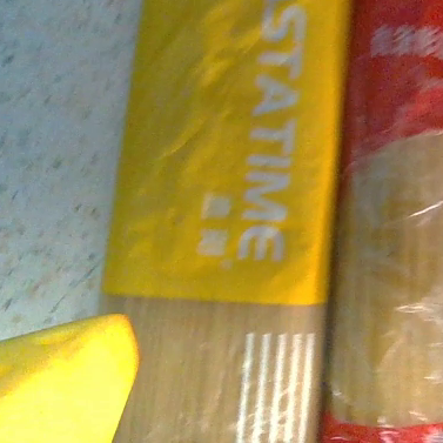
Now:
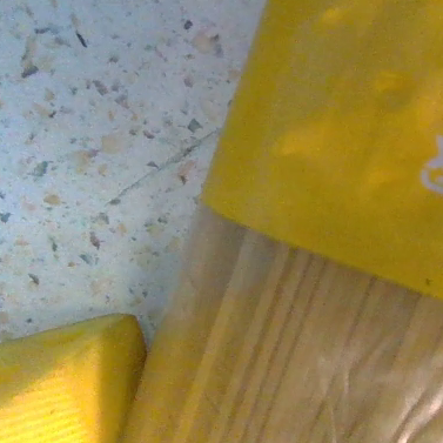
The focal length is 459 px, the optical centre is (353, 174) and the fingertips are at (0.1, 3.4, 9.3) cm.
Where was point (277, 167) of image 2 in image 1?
[132, 263]
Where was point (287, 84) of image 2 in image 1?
[129, 225]
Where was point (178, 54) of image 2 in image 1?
[75, 224]
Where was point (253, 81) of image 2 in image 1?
[115, 227]
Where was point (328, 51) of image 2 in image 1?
[143, 206]
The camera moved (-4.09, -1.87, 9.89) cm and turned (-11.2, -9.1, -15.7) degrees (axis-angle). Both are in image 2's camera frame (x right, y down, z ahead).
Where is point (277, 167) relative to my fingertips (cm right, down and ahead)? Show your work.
Same point in image 1: (132, 263)
Lens distortion: too large to triangulate
Depth by eye: about 7.5 cm
Right of the camera = (x - centre x) * depth / focal length = (277 - 353) * 7.5 / 459 = -1.2 cm
Down from the camera = (y - centre y) * depth / focal length = (167 - 174) * 7.5 / 459 = -0.1 cm
Offset = (right, down, depth) - fingertips = (-1.2, -0.1, 7.5) - (0.1, 3.4, 9.3) = (-1.3, -3.5, -1.8) cm
Would the fingertips close on that exact spot? no
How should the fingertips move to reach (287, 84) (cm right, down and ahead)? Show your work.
Same point in image 1: (129, 225)
Lens distortion: small
Corrected for the turn = (129, 225) rotated by (11.2, 9.1, 15.7) degrees = (218, 86)
Parallax in x = 218 - 287 = -69 px
Pixels from centre = 218 - 353 = -135 px
Depth = (focal length * move right - pixels from centre * move ahead) / parallax = (459 * (-4.09) - (-135) * 9.89) / (-69) = (-1877.31 - (-1335.15)) / (-69) = -542.16 / (-69) = 7.9 cm
Right of the camera = (x - centre x) * depth / focal length = (287 - 353) * 7.9 / 459 = -1.1 cm
Down from the camera = (y - centre y) * depth / focal length = (84 - 174) * 7.9 / 459 = -1.5 cm
Offset = (right, down, depth) - fingertips = (-1.1, -1.5, 7.9) - (0.1, 3.4, 9.3) = (-1.2, -4.9, -1.4) cm
Would the fingertips close on that exact spot? no
